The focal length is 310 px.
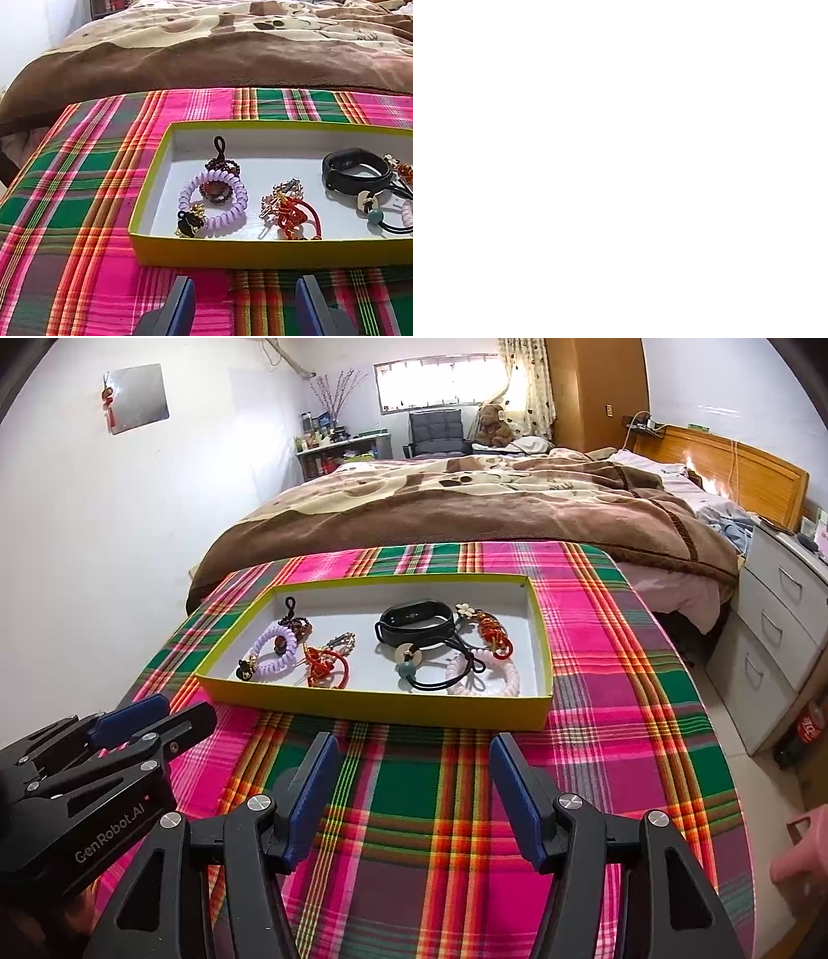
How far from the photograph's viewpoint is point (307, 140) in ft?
0.99

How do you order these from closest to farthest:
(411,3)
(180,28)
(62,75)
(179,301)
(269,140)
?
(179,301)
(269,140)
(62,75)
(180,28)
(411,3)

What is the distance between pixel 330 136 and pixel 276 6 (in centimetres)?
125.4

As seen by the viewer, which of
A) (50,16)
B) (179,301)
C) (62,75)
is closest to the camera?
(179,301)

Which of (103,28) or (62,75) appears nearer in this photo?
(62,75)

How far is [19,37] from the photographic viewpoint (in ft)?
5.02

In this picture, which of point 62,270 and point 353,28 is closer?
point 62,270

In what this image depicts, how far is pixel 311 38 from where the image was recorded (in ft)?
2.97

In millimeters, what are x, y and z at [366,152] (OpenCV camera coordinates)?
(154, -18, 274)

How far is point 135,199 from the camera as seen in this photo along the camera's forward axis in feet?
0.89

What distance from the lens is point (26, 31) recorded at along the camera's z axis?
158.5cm

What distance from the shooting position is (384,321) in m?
0.16

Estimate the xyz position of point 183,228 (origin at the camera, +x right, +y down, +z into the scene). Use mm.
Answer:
(-17, 42, 218)

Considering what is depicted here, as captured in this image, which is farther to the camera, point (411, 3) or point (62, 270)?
point (411, 3)

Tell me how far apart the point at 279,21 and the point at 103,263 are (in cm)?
106.8

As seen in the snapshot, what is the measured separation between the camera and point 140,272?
209 millimetres

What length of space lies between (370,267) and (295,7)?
4.649ft

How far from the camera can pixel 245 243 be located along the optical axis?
184 millimetres

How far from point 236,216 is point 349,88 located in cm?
60.6

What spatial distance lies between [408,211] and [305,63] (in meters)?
0.61

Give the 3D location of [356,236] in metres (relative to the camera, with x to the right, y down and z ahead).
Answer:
(0.113, 0.051, 0.214)

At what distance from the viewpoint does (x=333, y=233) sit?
21.9 cm

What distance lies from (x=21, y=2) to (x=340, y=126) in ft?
6.56
